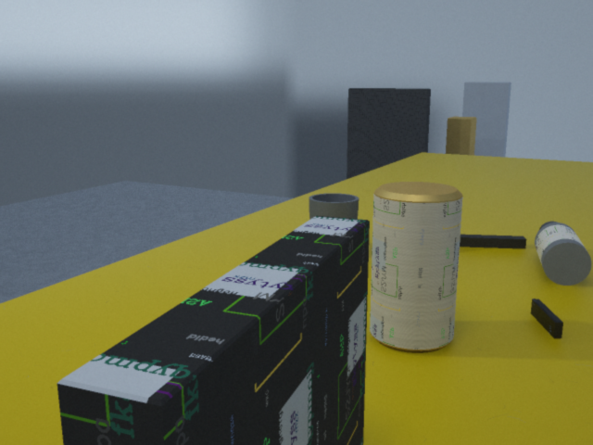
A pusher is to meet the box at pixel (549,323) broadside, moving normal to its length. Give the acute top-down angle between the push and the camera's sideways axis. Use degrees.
1
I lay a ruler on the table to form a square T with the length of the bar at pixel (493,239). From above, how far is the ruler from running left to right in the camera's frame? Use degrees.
83
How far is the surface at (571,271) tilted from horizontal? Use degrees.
90
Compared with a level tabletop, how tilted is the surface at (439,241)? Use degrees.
90
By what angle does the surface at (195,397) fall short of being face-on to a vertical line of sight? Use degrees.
90
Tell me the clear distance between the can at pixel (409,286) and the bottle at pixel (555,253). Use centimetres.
16.9
